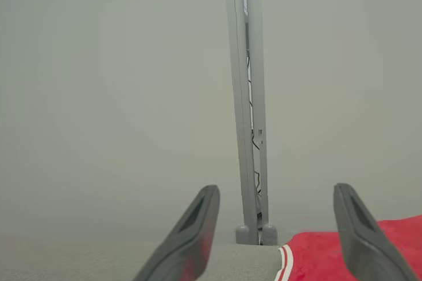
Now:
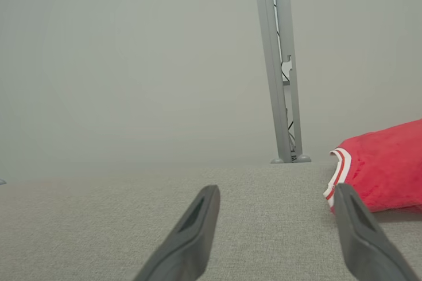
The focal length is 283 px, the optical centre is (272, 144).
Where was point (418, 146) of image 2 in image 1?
hidden
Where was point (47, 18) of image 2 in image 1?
[25, 64]
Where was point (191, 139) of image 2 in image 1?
[156, 195]
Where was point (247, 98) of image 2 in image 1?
[216, 161]
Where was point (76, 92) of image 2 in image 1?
[43, 137]
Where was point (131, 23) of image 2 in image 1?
[107, 78]
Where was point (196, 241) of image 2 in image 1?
on the gripper
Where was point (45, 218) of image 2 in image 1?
out of view
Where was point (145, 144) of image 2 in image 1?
[108, 196]
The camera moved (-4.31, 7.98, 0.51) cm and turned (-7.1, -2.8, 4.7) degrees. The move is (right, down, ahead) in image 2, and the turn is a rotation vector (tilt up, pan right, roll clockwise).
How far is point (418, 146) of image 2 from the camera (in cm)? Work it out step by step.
Match in image 1: hidden, so can't triangulate
Depth: about 29.6 cm
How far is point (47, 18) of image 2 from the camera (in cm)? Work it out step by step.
Match in image 1: (25, 64)
Lens distortion: too large to triangulate
Depth: about 68.3 cm
